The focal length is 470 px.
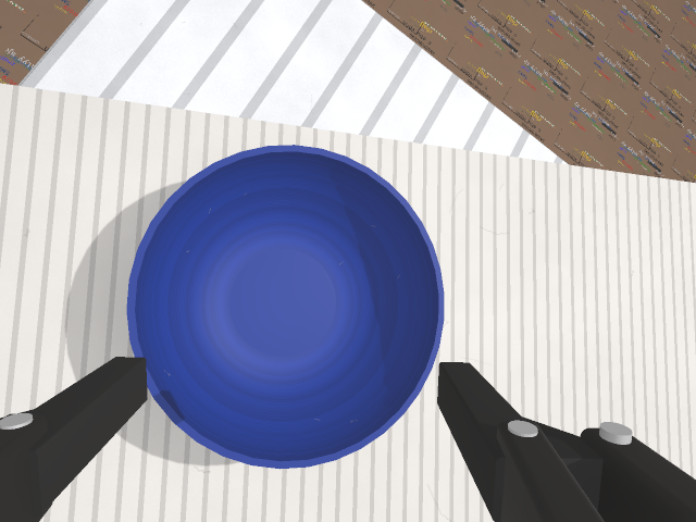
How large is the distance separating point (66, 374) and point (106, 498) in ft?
0.193

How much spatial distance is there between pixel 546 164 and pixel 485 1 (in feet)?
3.841

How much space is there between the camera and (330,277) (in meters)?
0.250

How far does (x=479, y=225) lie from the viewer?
285 mm

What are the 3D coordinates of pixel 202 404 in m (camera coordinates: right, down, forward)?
(-0.063, 0.062, 0.204)

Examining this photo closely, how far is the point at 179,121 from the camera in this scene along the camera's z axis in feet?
0.778

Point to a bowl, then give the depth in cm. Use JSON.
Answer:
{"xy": [286, 307], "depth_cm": 24.1}

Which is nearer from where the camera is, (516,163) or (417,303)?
(417,303)

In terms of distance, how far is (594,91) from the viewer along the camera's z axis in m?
1.350

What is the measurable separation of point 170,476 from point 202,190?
13.5 cm

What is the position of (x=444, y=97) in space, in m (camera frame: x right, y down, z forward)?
(0.058, -0.099, 0.287)

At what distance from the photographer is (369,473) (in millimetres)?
251

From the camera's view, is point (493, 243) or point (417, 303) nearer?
point (417, 303)

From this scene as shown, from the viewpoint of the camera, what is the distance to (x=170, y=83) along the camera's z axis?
0.781 ft

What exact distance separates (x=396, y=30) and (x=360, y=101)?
5.2 centimetres

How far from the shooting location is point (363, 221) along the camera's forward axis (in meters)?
0.240

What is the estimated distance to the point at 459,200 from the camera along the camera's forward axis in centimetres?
28.3
